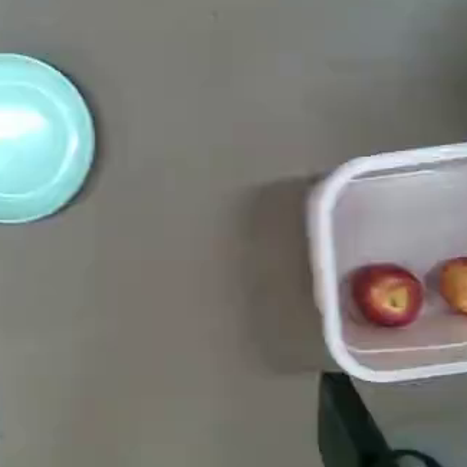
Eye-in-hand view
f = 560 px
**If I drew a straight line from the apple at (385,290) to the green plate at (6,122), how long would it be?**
493 mm.

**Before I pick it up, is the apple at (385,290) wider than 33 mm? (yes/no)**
Yes.

